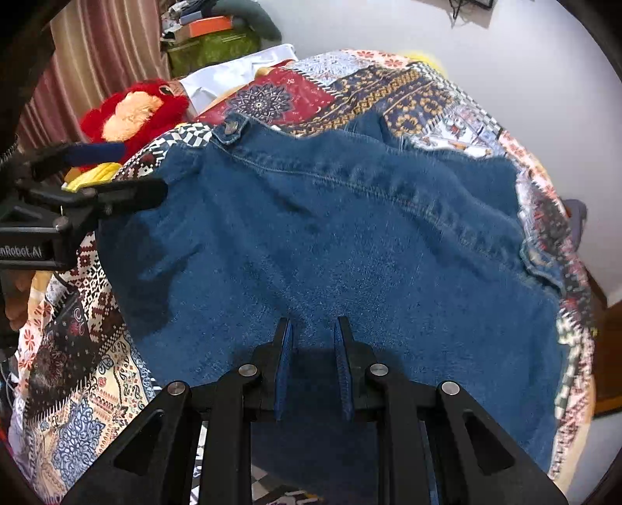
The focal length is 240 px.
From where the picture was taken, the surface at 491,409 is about 10.0 cm away.
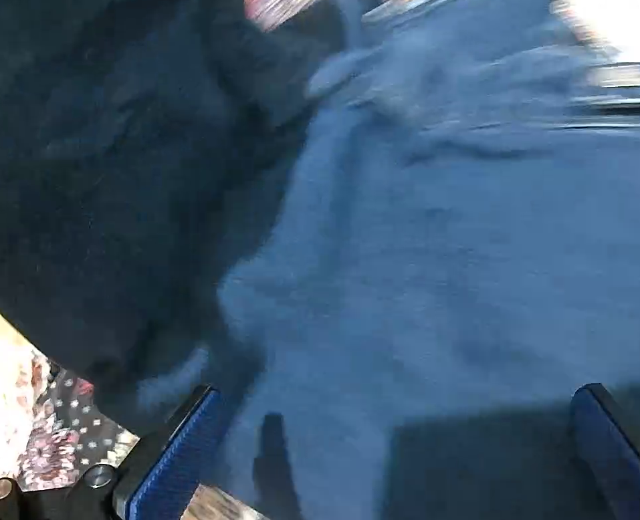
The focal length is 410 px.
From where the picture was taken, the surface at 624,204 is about 12.2 cm away.
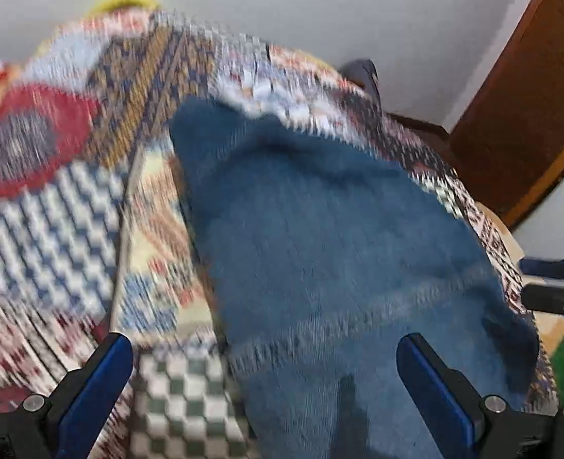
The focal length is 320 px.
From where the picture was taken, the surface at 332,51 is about 140.3 cm away.
